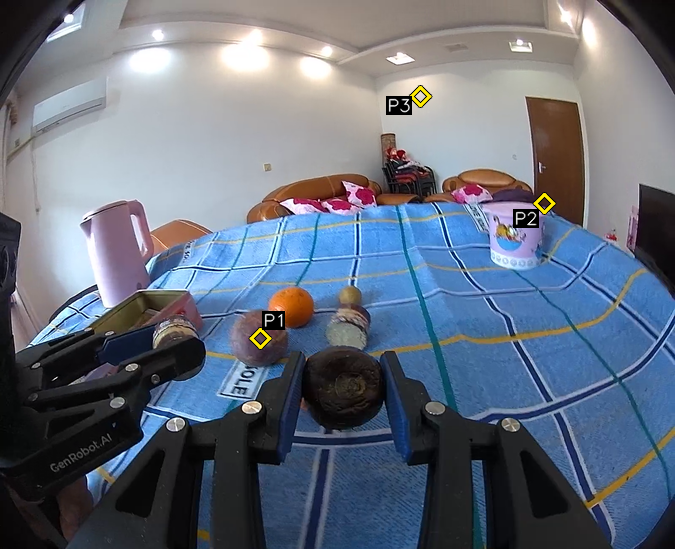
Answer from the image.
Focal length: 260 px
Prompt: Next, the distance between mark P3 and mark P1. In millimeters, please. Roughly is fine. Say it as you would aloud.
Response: four thousand six hundred ninety-eight millimetres

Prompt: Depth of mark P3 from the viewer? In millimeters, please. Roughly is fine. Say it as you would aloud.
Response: three thousand two hundred fifty-eight millimetres

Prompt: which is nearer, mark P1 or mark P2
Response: mark P1

